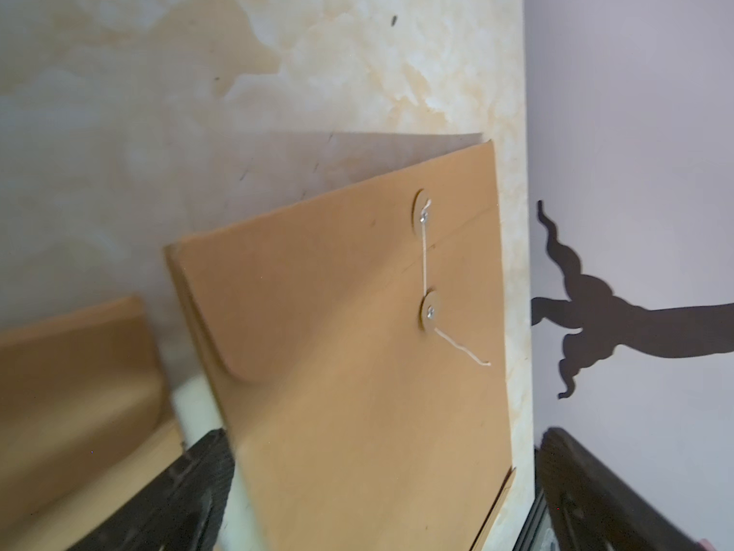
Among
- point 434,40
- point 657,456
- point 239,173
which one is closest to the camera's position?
point 239,173

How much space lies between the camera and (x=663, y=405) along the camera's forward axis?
360 millimetres

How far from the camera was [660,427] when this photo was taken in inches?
14.49

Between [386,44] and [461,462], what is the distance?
10.42 inches

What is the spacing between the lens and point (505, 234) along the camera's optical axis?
0.917 feet

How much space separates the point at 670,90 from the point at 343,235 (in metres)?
0.348

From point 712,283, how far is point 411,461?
13.36 inches

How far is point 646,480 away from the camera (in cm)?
39.3

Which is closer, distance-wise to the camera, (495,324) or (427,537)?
(427,537)

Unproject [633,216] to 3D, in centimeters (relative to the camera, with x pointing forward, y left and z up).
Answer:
(32.6, -28.2, 5.8)

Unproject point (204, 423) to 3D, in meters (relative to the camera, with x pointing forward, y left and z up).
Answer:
(0.116, 0.056, -0.047)

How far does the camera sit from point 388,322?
165 mm

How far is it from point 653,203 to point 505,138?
18.4 centimetres

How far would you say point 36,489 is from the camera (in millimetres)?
89

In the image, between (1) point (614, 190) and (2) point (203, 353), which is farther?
(1) point (614, 190)

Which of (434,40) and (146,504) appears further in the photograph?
(434,40)

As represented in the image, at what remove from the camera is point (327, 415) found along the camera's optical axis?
0.140 meters

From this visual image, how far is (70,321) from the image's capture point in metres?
0.091

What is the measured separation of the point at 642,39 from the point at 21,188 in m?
0.435

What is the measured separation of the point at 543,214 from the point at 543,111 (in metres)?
0.111

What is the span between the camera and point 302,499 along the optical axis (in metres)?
0.135

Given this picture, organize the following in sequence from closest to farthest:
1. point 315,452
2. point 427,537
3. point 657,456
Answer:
point 315,452, point 427,537, point 657,456

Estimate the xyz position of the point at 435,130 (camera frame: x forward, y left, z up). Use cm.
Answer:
(19.3, -4.2, 8.3)
